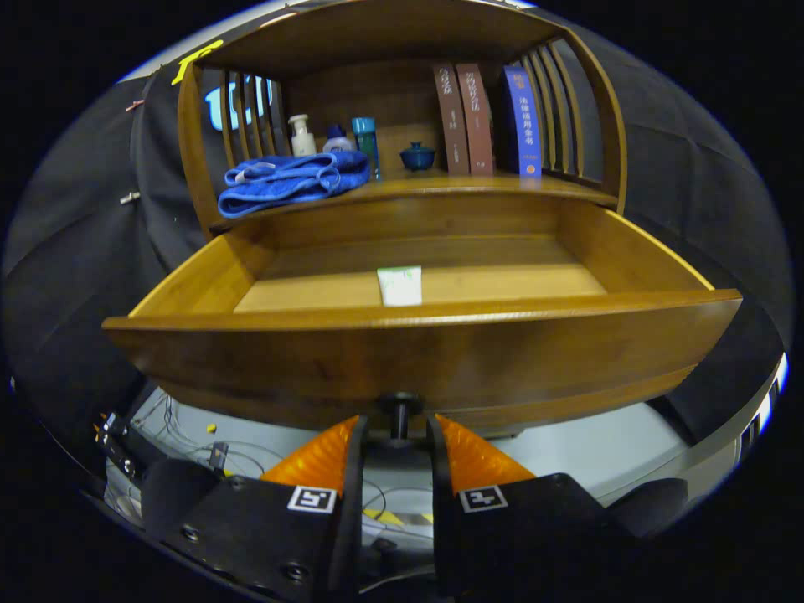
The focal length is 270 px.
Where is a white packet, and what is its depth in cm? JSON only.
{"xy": [400, 286], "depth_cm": 30.4}
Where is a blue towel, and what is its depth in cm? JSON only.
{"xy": [294, 180], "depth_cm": 26.1}
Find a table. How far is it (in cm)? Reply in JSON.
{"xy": [445, 188], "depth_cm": 25.3}
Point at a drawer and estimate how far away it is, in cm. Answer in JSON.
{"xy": [418, 352], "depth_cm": 11.3}
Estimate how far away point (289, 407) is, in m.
0.155
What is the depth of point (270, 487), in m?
0.062
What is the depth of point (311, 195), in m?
0.269
